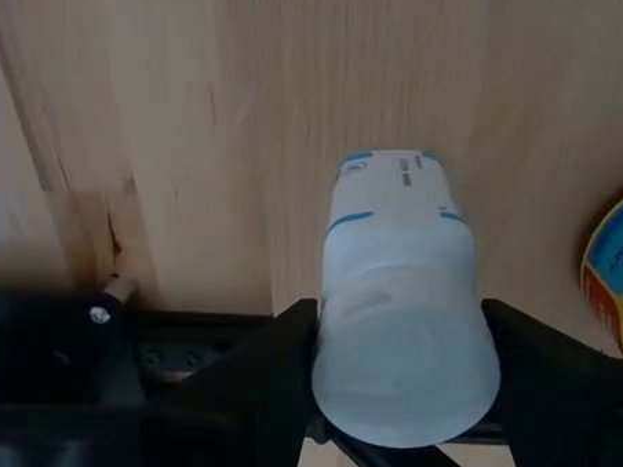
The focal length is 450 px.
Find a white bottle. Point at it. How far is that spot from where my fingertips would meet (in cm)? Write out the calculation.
Where the fingertips would meet: pixel (402, 323), depth ≈ 11.0 cm
White bottle: pixel (405, 369), depth ≈ 8.7 cm
Forward = object depth - fingertip depth = 8.7 - 11.0 = -2.3 cm
Right of the fingertips ≈ -0.1 cm
Down from the fingertips ≈ 0.5 cm
Straight-line distance = sqrt(forward^2 + right^2 + down^2) = sqrt((-2.3)^2 + (-0.1)^2 + 0.5^2) = 2.4 cm
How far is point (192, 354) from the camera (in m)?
0.228
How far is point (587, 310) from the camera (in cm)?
18.1
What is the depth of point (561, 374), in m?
0.070
